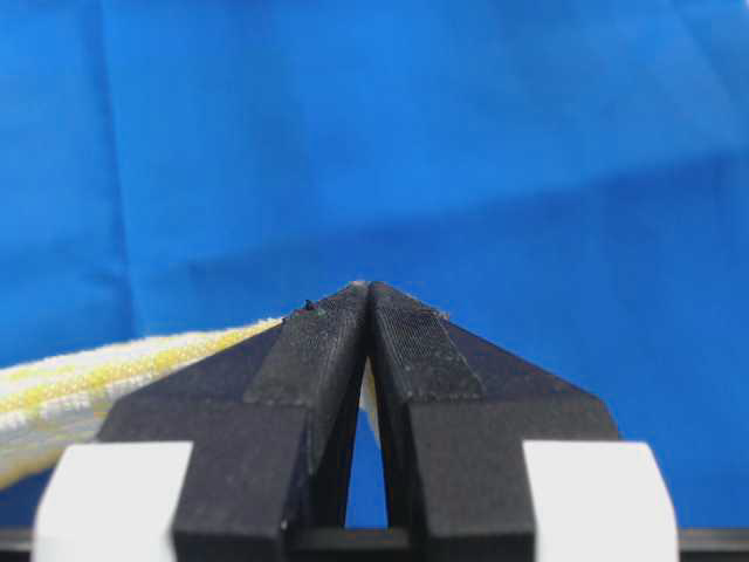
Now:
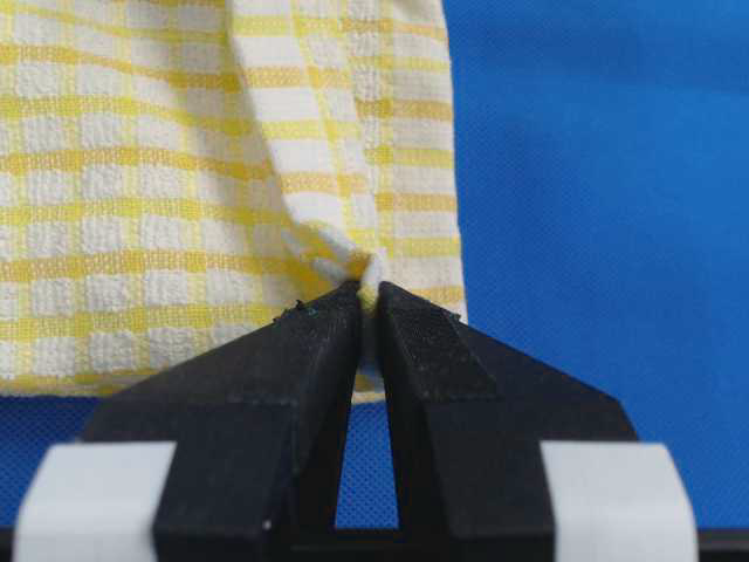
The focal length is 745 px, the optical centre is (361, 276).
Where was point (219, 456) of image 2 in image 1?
on the gripper
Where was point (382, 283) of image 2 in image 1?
moved
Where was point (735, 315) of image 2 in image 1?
out of view
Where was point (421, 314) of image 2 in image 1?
on the gripper
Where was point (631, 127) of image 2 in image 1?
out of view
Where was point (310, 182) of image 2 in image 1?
out of view
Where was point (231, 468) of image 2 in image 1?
on the gripper
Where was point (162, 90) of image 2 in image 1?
out of view
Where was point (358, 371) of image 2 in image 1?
on the gripper
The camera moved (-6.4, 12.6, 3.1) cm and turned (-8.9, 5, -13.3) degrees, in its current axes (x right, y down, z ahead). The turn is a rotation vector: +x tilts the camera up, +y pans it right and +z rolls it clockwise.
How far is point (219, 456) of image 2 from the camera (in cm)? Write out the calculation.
Same point in image 1: it moves with the camera, so can't triangulate
Depth by eye ≈ 7.8 cm
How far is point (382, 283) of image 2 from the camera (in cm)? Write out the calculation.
Same point in image 1: it moved, so can't triangulate
Depth by eye ≈ 16.1 cm
